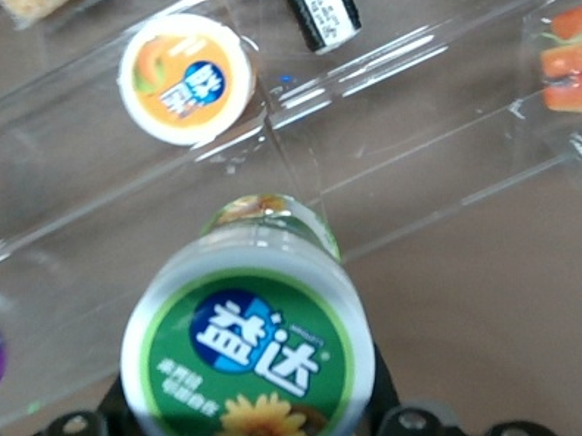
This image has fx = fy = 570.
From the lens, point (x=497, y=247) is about 430 mm away.
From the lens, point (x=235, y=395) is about 126 mm away.
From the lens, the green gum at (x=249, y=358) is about 124 mm away.
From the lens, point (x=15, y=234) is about 431 mm away.
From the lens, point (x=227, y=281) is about 121 mm away.
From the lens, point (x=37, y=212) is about 426 mm away.
